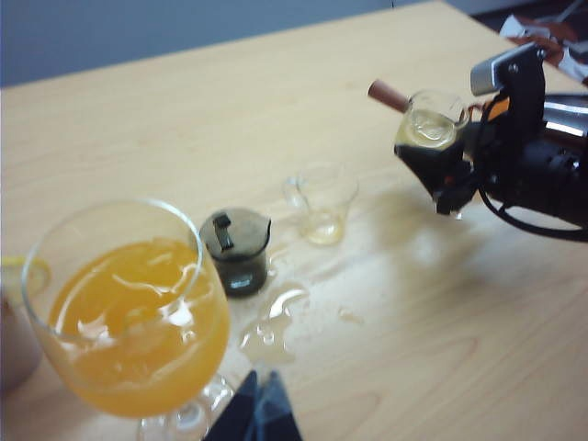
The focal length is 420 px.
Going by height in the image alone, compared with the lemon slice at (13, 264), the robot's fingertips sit lower.
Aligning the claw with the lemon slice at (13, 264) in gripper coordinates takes 17.0 cm left and 6.9 cm down.
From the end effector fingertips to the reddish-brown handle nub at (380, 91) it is 38.7 cm.
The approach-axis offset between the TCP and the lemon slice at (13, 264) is 14.6 cm.
